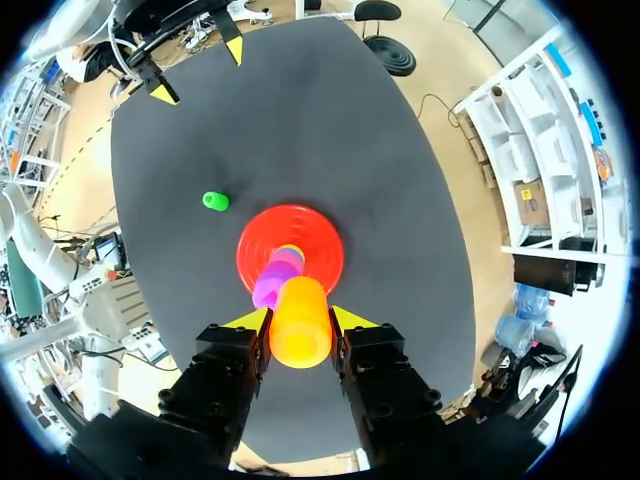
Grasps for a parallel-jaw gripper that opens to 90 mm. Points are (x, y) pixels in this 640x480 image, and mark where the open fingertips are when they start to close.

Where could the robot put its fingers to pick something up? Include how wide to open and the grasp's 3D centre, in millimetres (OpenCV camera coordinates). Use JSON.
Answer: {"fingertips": [[214, 215], [223, 188]], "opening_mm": 46, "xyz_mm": [-143, -50, 317]}

